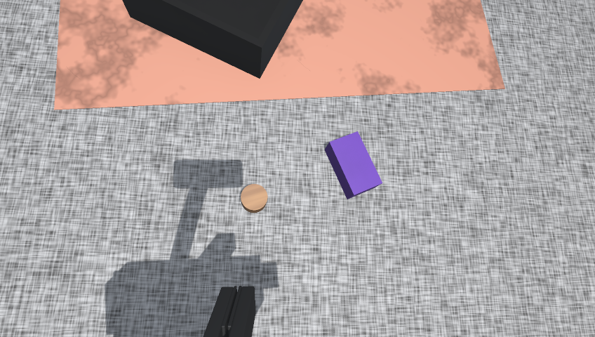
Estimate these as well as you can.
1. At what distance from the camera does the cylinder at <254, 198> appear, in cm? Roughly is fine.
It's about 37 centimetres away.
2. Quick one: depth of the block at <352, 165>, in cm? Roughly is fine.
The depth is 38 centimetres.
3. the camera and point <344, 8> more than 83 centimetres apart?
No
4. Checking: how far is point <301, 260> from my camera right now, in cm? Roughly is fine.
Close to 38 centimetres.
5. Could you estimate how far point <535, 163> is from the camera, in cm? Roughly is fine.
44 centimetres from the camera.
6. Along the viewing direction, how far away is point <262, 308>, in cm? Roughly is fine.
It's about 36 centimetres away.
